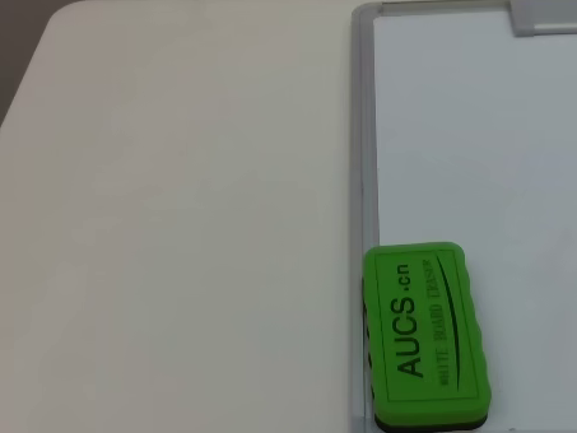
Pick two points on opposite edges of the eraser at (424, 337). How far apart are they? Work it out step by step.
Physical size: about 5.8 cm
Edge pixels: (368, 342), (481, 332)
Size in the image = sqrt((481 - 368)^2 + (342 - 332)^2) = 113 px
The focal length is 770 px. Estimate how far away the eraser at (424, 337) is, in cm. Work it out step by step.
Distance = focal length * physical size / size in the image = 770 * 5.8 / 113 = 39.5 cm
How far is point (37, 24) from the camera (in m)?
0.68
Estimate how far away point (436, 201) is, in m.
0.48
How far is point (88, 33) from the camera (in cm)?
60.1
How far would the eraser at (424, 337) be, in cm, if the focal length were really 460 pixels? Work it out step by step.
Distance = focal length * physical size / size in the image = 460 * 5.8 / 113 = 23.6 cm
